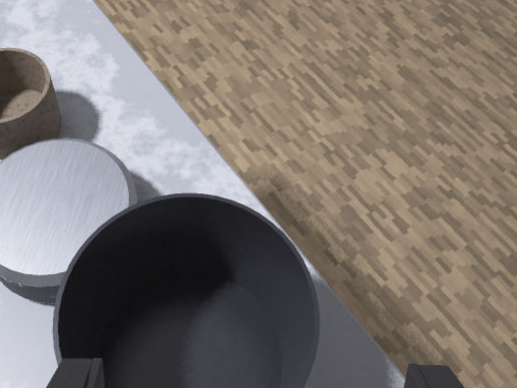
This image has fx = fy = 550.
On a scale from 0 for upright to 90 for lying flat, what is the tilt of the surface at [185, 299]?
Roughly 90 degrees
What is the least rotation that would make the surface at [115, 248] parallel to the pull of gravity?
Roughly 1 degree
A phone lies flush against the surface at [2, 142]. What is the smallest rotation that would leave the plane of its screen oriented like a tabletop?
Roughly 87 degrees
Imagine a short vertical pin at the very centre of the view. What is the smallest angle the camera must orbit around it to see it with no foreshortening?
Roughly 61 degrees
